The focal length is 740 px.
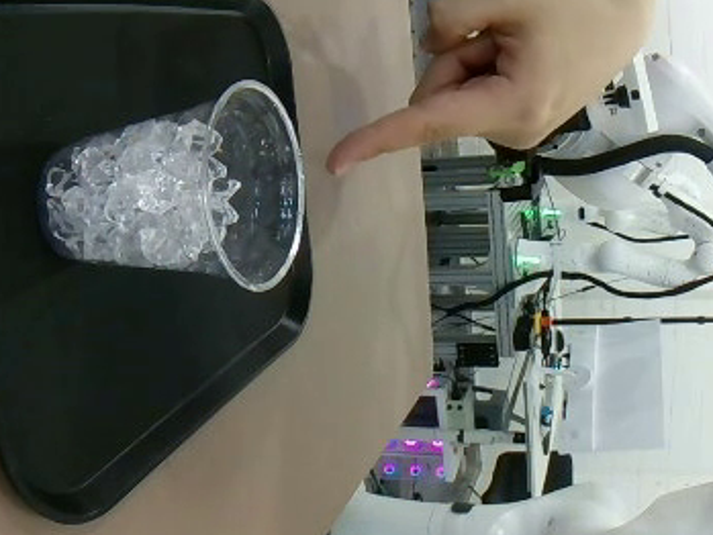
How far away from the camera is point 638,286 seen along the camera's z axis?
241.6 centimetres

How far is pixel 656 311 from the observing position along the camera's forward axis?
2984mm

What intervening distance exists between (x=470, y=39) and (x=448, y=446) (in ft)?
8.728

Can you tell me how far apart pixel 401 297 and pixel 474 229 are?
5.716 ft

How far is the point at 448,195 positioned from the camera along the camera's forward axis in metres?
2.594

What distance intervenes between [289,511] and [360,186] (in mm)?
332

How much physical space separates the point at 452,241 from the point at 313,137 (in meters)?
2.045

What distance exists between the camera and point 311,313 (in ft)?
2.105

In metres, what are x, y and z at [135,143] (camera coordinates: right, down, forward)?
(-0.098, -0.056, 0.315)

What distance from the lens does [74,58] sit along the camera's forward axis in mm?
355

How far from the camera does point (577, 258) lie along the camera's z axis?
99.41 inches

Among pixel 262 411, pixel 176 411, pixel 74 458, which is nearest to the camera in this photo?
pixel 74 458

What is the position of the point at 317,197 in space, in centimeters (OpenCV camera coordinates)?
(-3.5, -6.3, 65.0)

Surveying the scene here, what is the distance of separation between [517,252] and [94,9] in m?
2.264

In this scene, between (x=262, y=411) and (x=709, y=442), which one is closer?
(x=262, y=411)

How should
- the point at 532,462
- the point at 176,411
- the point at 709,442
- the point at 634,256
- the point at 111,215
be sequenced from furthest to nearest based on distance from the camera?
the point at 709,442
the point at 532,462
the point at 634,256
the point at 176,411
the point at 111,215

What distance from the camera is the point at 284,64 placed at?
56.1 cm

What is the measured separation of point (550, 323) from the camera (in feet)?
9.203

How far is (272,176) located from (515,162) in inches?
10.52

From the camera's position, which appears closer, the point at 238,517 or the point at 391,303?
the point at 238,517

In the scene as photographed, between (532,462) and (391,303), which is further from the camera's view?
(532,462)

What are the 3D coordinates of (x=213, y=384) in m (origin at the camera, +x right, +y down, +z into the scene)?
(-0.097, 0.076, 0.482)

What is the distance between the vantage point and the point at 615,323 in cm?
270.4
